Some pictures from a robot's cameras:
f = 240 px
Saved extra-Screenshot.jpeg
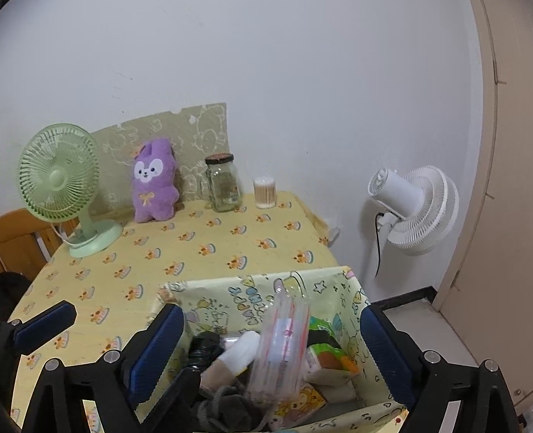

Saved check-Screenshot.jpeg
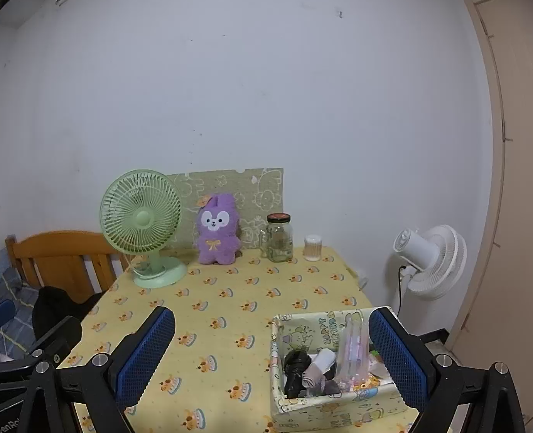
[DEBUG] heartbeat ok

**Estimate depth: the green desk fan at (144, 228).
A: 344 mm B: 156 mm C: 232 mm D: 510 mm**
D

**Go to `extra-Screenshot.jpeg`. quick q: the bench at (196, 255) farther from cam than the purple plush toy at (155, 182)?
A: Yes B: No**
B

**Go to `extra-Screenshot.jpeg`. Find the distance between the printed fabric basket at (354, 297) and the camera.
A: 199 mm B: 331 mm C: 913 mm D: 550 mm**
A

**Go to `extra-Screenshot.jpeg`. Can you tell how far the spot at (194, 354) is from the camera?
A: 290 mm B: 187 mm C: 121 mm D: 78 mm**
B

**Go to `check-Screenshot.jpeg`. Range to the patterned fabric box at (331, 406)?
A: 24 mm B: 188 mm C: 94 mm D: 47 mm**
B

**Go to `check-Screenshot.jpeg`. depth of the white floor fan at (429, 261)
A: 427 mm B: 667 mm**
B

